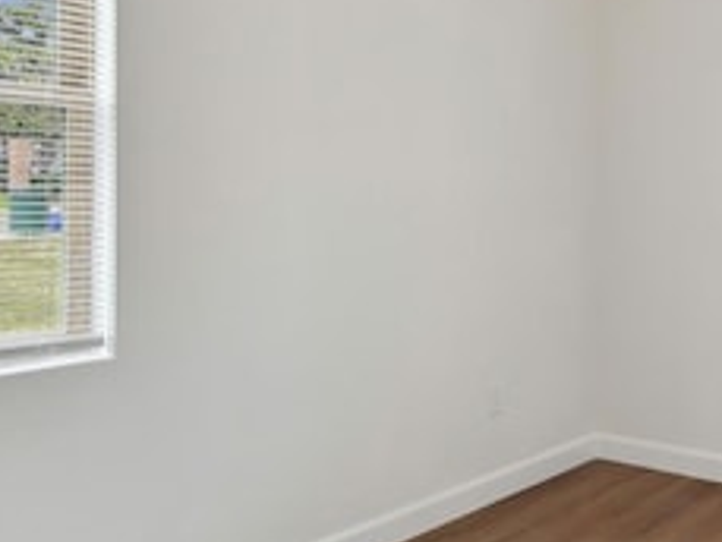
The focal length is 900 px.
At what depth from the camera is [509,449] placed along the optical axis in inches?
151

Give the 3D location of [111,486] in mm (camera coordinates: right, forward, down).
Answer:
(-629, 2734, 579)

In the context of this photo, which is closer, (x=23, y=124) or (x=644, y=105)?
(x=23, y=124)

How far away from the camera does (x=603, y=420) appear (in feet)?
13.9

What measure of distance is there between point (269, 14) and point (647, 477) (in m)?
2.54

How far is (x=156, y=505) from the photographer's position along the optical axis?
2824 mm

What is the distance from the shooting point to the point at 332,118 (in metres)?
3.16

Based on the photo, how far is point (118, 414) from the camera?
2733 mm

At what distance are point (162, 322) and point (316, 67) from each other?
38.0 inches

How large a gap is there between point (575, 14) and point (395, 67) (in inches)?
47.0

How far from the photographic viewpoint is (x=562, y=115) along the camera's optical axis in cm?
400

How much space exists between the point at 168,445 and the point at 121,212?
2.24ft

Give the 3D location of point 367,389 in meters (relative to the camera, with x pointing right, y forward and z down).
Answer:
(0.05, 3.31, 0.42)

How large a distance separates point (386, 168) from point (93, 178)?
102cm

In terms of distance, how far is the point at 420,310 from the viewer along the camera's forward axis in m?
3.48

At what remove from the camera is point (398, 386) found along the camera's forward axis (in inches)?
134

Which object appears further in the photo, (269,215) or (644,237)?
(644,237)

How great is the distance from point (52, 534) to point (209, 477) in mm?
449

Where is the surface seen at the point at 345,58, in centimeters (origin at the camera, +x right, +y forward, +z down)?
(-3, 317, -74)

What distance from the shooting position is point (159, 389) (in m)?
2.81

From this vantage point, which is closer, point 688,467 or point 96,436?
point 96,436
